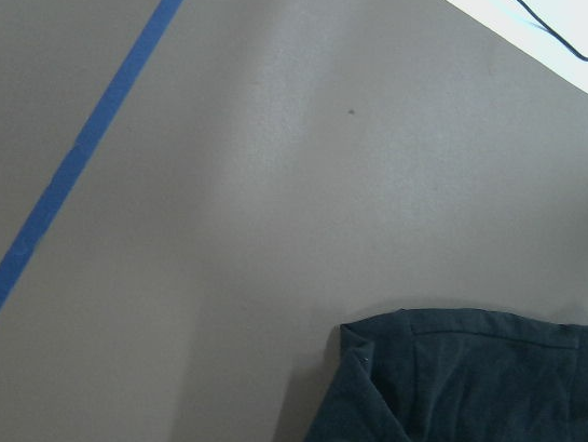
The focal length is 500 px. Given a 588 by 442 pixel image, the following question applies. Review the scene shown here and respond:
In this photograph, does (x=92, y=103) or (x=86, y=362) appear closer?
(x=86, y=362)

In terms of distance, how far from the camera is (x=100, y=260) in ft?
0.750

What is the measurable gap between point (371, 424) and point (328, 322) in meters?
0.053

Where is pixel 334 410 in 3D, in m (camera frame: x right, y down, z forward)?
(0.020, 0.091, 0.243)

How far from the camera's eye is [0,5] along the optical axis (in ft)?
0.785

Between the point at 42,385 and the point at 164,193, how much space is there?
0.098m

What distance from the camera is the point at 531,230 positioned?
0.317 m

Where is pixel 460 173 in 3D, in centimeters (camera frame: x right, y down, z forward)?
(10.2, -2.9, 30.8)

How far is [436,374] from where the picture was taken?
261 millimetres

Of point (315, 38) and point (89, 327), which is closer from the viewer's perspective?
point (89, 327)

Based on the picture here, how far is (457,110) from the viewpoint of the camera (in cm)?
31.9

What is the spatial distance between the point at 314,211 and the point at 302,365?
8.0 centimetres

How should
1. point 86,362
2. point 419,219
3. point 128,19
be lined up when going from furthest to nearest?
point 419,219, point 128,19, point 86,362

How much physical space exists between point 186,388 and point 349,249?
0.109m

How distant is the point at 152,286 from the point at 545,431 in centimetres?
23.2

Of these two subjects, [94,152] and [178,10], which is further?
[178,10]

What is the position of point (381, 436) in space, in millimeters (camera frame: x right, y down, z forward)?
(43, 105, 245)

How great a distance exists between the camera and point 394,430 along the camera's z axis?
0.247 metres

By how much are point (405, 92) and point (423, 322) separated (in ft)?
0.456

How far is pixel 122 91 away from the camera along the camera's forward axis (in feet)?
0.819

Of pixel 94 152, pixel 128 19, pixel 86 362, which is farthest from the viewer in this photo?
pixel 128 19

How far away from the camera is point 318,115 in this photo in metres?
0.284

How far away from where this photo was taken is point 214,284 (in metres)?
0.243
